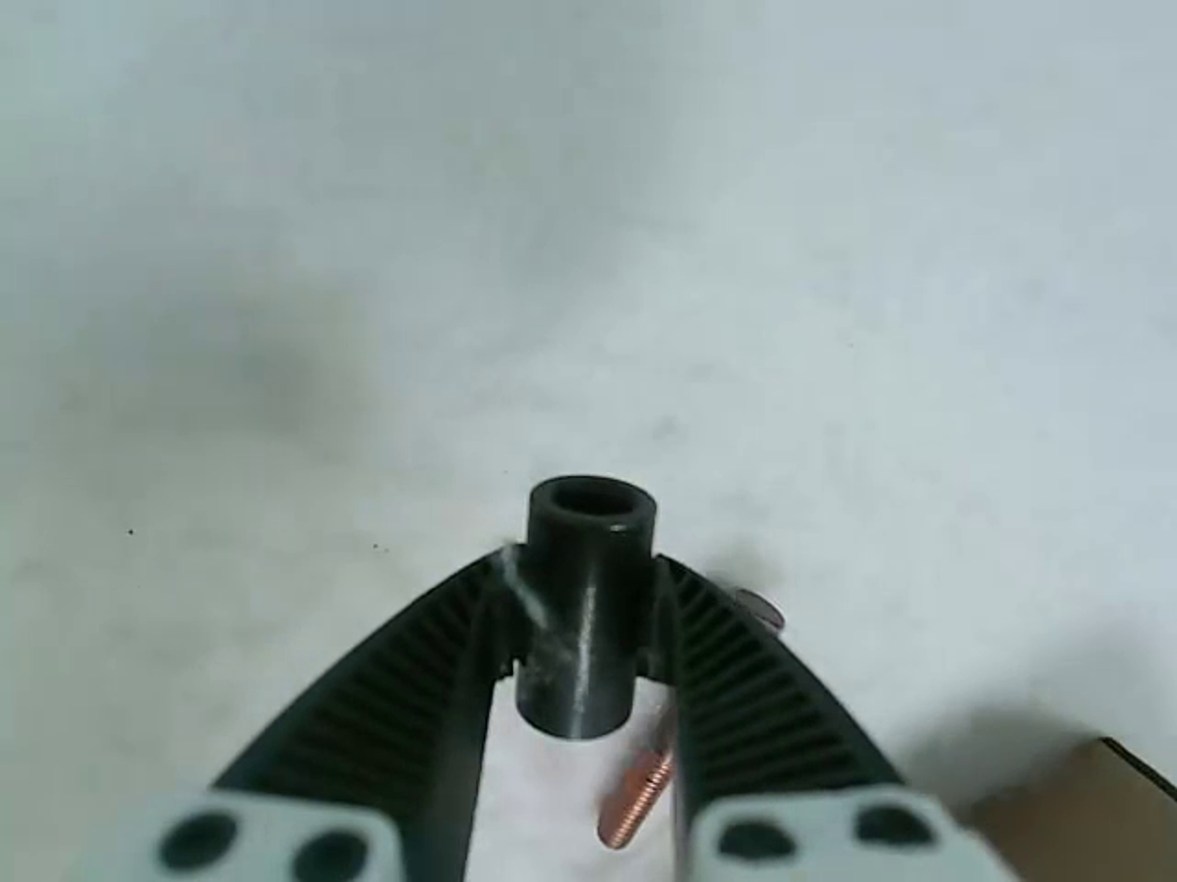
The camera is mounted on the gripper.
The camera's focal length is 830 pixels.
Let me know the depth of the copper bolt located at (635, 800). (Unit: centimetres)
19.5
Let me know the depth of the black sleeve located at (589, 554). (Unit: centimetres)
11.7
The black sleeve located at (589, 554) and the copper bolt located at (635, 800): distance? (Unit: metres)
0.104
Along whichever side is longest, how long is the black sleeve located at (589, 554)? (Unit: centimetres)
4.0
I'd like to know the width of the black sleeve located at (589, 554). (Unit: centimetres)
1.9
